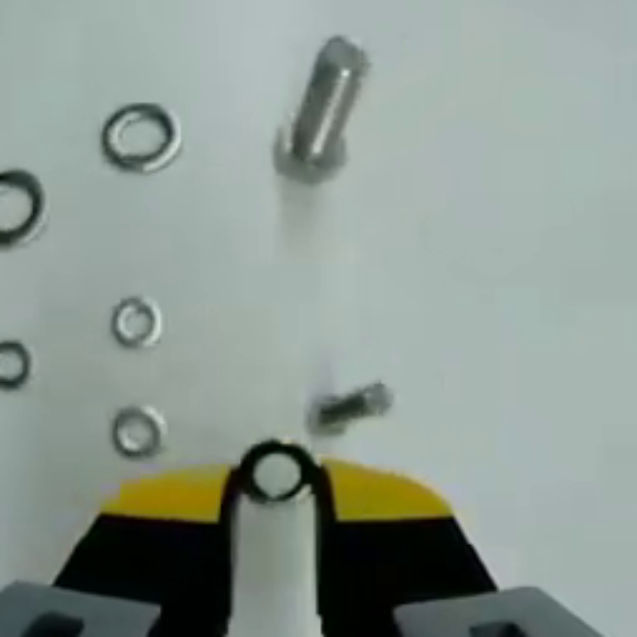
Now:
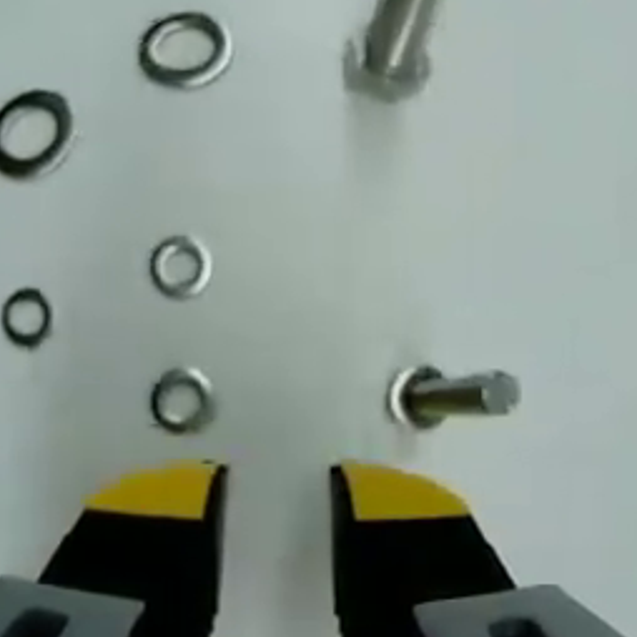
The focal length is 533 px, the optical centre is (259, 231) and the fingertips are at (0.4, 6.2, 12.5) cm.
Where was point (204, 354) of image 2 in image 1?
[157, 395]
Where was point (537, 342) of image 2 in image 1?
[444, 374]
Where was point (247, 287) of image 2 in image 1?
[193, 338]
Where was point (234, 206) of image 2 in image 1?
[183, 272]
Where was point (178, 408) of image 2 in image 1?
[135, 438]
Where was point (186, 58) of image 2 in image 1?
[142, 146]
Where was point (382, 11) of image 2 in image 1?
[305, 111]
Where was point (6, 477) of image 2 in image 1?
out of view
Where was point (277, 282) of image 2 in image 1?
[216, 335]
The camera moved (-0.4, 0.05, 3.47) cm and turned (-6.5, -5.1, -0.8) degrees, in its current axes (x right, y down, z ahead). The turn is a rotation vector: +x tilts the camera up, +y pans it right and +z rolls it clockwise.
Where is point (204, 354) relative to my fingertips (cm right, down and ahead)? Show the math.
Same point in image 1: (157, 395)
Lens distortion: too large to triangulate
Depth by eye ≈ 15.6 cm
Right of the camera = (x - centre x) · depth / focal length = (204 - 259) · 15.6 / 533 = -1.6 cm
Down from the camera = (y - centre y) · depth / focal length = (354 - 231) · 15.6 / 533 = 3.6 cm
From the fingertips = (right, down, depth) - fingertips = (-1.6, 3.6, 15.6) - (0.4, 6.2, 12.5) = (-2.0, -2.6, 3.1) cm
Is that point where the fingertips would close? no
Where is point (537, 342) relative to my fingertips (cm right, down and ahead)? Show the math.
Same point in image 1: (444, 374)
Lens distortion: too large to triangulate
Depth by eye ≈ 15.8 cm
Right of the camera ≈ 9.3 cm
Down from the camera ≈ 3.7 cm
From the fingertips = (right, down, depth) - fingertips = (9.3, 3.7, 15.8) - (0.4, 6.2, 12.5) = (8.9, -2.5, 3.3) cm
Is that point where the fingertips would close? no
